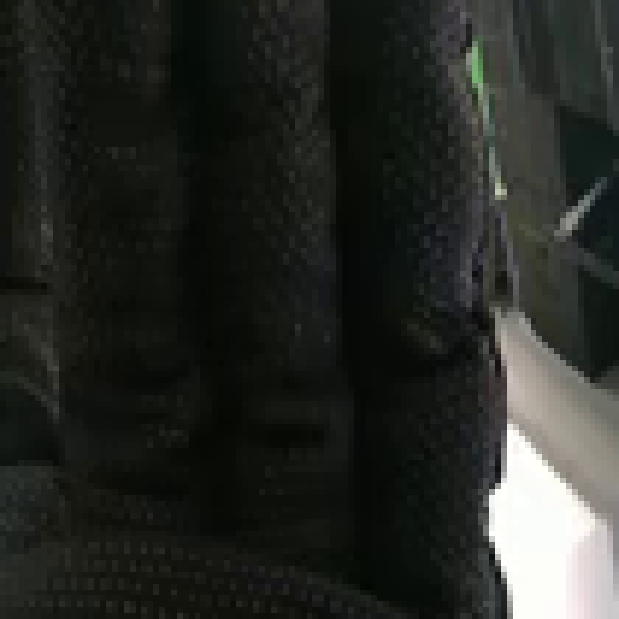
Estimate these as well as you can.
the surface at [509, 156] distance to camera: 3.81 metres
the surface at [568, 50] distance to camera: 3.23 metres
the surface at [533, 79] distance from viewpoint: 3.48 metres
